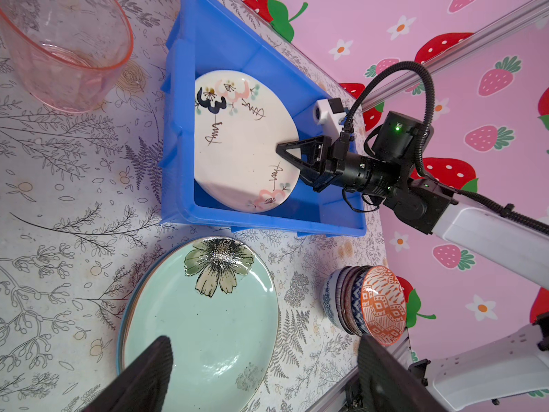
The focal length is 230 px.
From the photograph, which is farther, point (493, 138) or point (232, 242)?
point (493, 138)

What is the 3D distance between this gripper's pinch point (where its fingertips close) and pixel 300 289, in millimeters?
351

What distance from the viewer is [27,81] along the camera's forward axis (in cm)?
19.3

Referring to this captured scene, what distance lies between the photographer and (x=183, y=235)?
293 millimetres

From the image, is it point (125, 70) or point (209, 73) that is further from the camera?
point (209, 73)

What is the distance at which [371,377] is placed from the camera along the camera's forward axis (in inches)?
3.16

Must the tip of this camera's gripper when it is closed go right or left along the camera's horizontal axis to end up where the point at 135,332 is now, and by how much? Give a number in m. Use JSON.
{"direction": "left", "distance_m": 0.129}

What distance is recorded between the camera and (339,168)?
0.353 m

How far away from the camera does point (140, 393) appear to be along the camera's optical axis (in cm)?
6.6

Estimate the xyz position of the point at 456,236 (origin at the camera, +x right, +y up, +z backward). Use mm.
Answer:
(260, -41, -338)

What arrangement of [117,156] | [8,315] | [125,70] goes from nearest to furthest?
1. [8,315]
2. [117,156]
3. [125,70]

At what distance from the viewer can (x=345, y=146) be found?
36.1 centimetres

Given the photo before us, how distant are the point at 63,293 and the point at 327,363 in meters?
0.436

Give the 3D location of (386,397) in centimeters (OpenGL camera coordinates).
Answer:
(3.6, -5.7, -7.2)

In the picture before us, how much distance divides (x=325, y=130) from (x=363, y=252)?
1.175 ft

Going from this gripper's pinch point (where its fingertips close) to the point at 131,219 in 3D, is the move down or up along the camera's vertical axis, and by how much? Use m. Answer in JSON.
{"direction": "up", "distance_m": 0.041}

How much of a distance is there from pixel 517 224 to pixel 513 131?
1.561 ft

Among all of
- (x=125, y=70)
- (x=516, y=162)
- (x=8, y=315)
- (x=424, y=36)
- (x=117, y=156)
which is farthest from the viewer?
(x=424, y=36)

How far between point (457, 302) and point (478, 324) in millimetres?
64

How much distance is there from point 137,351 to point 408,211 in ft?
1.260

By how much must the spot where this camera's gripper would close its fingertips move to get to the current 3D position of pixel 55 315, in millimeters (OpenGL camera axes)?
(-190, -36, -102)

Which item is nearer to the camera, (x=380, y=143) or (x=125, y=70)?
(x=125, y=70)

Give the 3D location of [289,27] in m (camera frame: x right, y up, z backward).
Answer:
(0.036, 0.400, -0.574)

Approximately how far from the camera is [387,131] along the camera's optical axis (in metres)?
0.360

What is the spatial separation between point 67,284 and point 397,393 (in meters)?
0.267

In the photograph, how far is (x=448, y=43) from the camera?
701 mm

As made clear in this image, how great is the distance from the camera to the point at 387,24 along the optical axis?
61.2 centimetres
